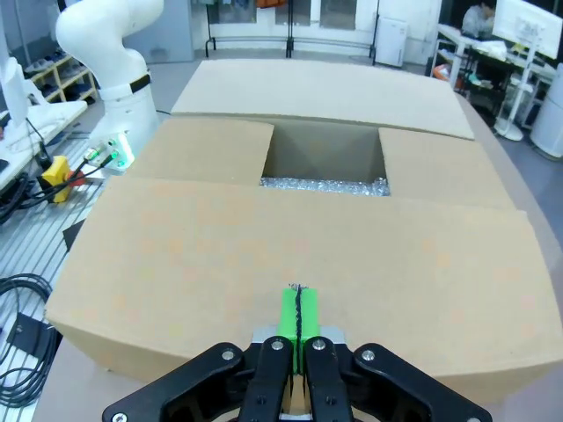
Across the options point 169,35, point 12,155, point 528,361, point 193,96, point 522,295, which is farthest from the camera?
point 169,35

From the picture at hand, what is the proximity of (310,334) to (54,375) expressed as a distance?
26.7 centimetres

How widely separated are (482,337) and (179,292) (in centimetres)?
17.4

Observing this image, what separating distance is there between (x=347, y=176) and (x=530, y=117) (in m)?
3.442

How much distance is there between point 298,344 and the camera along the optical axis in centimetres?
11.0

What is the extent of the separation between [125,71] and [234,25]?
3.541 meters

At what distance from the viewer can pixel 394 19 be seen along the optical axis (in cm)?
308.8

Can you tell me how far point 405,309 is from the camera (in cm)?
16.2

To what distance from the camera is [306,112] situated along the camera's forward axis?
32.1 cm

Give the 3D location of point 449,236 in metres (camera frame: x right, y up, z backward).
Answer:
(0.111, -0.012, -0.192)

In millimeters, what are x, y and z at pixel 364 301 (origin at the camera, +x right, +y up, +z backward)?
(45, -45, -167)

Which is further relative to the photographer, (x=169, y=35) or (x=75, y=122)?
(x=169, y=35)

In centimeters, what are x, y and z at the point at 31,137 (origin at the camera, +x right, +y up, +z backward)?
(-70.5, 22.7, -67.7)

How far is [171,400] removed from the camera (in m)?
0.078

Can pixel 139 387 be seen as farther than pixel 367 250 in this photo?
Yes

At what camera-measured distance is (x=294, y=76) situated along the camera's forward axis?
35.8 centimetres

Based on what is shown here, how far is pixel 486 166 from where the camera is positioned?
0.886 ft

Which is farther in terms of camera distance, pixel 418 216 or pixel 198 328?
pixel 418 216

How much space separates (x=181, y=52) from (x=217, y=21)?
2.034 feet

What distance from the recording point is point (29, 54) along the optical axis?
2.009 metres

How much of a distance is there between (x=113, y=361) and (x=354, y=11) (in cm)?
399.8

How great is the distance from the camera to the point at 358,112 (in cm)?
32.0

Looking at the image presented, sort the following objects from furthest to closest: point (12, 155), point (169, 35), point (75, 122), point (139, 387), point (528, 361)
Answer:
point (169, 35), point (75, 122), point (12, 155), point (139, 387), point (528, 361)
